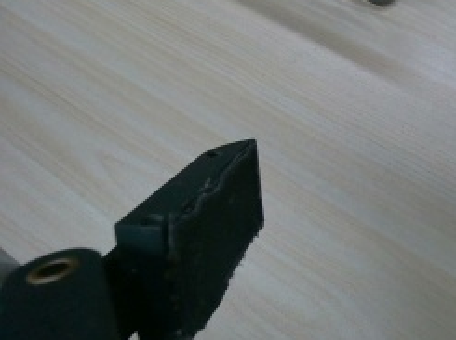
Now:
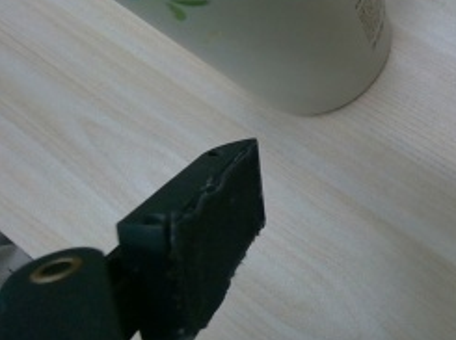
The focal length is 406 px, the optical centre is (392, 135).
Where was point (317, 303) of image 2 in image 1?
[326, 321]
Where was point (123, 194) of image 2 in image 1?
hidden
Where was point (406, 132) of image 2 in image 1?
[405, 155]
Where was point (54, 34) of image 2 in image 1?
[74, 76]
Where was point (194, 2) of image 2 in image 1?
moved
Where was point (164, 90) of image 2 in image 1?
[178, 124]
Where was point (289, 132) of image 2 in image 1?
[296, 159]
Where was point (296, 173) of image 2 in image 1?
[304, 197]
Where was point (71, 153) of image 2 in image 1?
[89, 186]
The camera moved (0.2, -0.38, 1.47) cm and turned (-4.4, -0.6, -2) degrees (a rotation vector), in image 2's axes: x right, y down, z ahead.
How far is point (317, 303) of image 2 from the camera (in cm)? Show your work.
Match in image 1: (326, 321)
Lens distortion: small
Corrected for the turn = (326, 321) rotated by (4.4, 0.6, 2) degrees = (327, 282)
Disparity in y = 282 − 303 = -21 px
Pixels from centre = 282 − 135 = 147 px
Depth = (focal length × move down − pixels from centre × move ahead) / disparity = (406 × (-0.38) − 147 × 1.47) / (-21) = (-154.28 − 216.09) / (-21) = -370.37 / (-21) = 17.6 cm
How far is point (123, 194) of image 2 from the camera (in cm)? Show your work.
Match in image 1: hidden, so can't triangulate
Depth ≈ 19.7 cm
